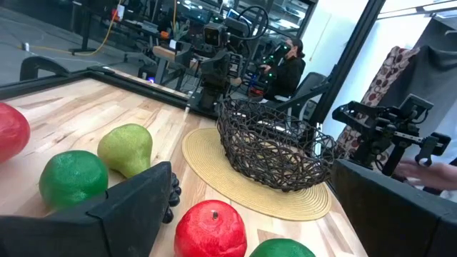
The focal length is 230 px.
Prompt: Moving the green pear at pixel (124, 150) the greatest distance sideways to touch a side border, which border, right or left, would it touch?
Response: Right.

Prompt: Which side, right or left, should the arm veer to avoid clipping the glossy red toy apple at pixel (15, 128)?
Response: Right.

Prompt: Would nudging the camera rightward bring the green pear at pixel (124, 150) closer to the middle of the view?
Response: No.

